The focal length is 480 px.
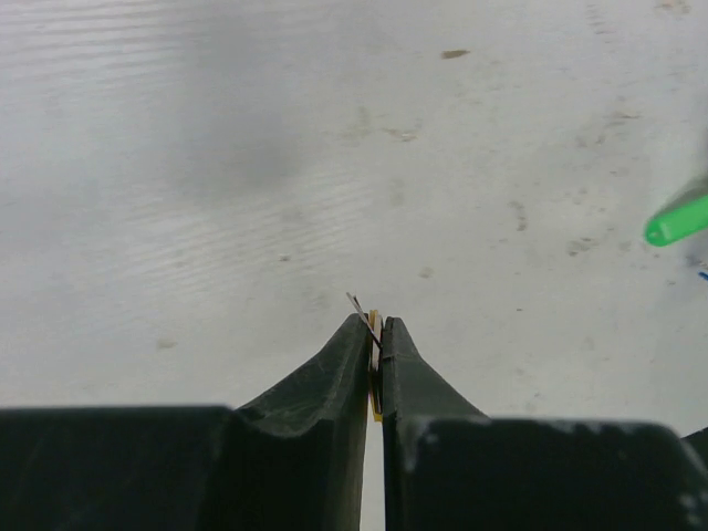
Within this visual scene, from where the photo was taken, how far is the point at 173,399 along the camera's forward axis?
25.3 centimetres

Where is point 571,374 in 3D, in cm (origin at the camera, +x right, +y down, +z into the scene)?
(15.3, 7.6, 32.2)

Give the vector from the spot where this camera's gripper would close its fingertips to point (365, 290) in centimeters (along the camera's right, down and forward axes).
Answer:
(-0.1, -0.6, 10.5)

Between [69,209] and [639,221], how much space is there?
0.302 metres

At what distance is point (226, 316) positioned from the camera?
0.241 m

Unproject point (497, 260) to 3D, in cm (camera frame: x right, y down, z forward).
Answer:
(8.2, -0.3, 26.7)

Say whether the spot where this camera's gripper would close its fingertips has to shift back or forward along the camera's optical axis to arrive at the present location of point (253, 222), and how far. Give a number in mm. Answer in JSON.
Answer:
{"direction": "forward", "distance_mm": 76}

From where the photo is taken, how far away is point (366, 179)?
22.9 cm

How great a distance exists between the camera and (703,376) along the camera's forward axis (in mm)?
366

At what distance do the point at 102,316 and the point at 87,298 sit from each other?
0.011 meters

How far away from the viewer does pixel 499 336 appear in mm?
291

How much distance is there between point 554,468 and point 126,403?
25.8 cm

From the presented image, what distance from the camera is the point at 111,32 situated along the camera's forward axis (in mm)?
183

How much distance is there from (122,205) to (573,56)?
0.722ft

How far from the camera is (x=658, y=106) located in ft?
0.823

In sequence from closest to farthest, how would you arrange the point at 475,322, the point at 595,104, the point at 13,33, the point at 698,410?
the point at 13,33, the point at 595,104, the point at 475,322, the point at 698,410

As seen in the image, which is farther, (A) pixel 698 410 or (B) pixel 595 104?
(A) pixel 698 410

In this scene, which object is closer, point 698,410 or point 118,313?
point 118,313

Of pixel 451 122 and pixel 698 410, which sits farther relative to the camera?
pixel 698 410

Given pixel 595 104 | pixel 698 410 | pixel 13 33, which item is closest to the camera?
pixel 13 33

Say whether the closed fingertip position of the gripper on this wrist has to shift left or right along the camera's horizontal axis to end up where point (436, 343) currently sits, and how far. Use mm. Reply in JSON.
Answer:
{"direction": "right", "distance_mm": 42}

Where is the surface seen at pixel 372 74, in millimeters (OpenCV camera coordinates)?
(8, -83, 210)

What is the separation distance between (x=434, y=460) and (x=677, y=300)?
14.43 inches

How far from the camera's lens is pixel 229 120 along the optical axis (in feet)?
0.671

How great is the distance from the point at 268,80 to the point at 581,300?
8.93 inches

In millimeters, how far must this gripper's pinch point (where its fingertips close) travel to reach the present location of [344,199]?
96

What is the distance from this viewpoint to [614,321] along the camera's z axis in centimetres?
31.1
